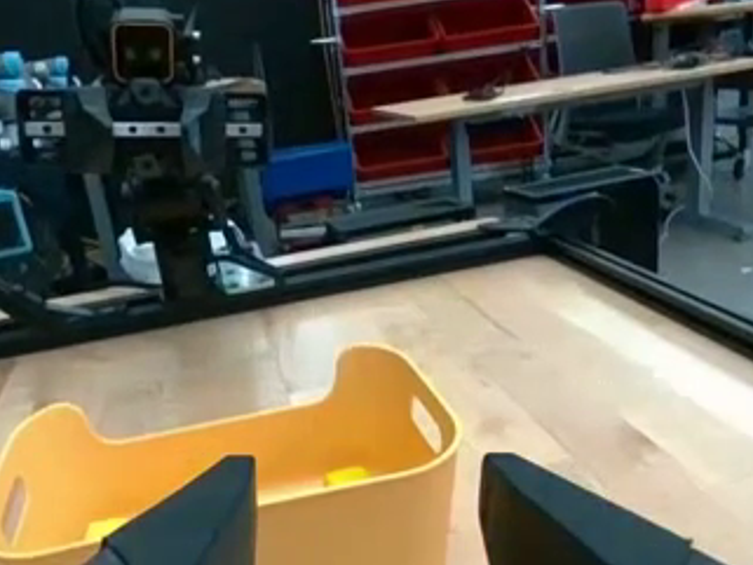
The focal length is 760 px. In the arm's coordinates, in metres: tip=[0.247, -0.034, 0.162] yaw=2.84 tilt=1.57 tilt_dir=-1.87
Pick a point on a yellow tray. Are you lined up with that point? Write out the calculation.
Yellow tray: at (350, 556)
Where the gripper would land if lowered vertically: below the picture
Offset right in the picture ≈ -0.012 m
Offset up in the picture ≈ 0.156 m
Picture right, in the arm's axes = (cos(yaw), sin(yaw)) = (cos(2.84), sin(2.84)) = (-0.955, 0.297)
Picture up, in the arm's axes = (-sin(yaw), cos(yaw)) = (-0.297, -0.955)
Move = offset right × picture right + offset up × picture up = -0.012 × (-0.955, 0.297) + 0.156 × (-0.297, -0.955) = (-0.035, -0.153) m
New position = tip + move = (0.247, -0.034) + (-0.035, -0.153) = (0.212, -0.187) m
Distance to move = √((-0.035)² + (-0.153)²) = 0.157 m
Lined up (within 0.02 m)? 0.157 ≥ 0.02, so no
